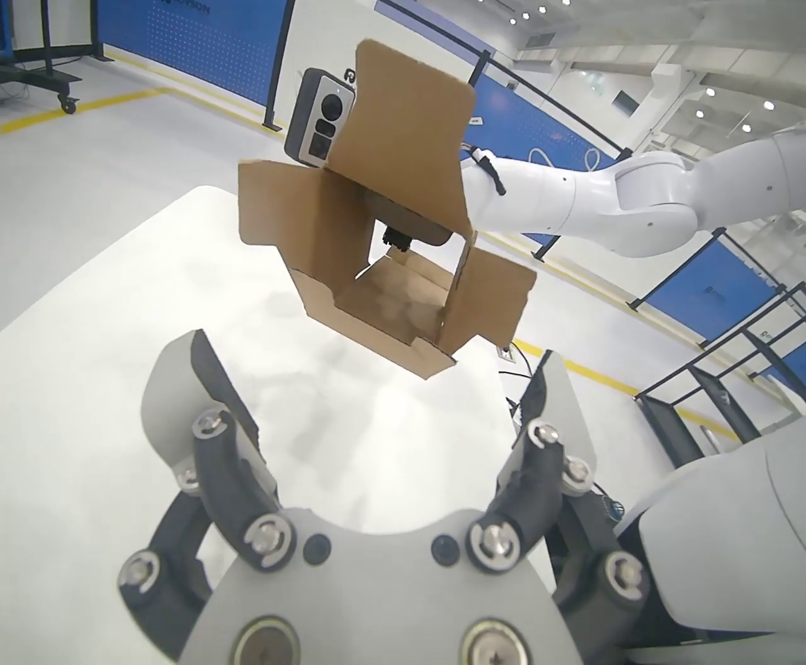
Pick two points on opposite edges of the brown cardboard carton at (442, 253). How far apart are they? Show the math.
Real size ≈ 10.5 cm
Endpoints: (333, 145), (515, 326)
Apparent size = sqrt((515 - 333)^2 + (326 - 145)^2) = 257 px
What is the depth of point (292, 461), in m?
0.286
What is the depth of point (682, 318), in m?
3.420
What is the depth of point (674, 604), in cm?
32.0
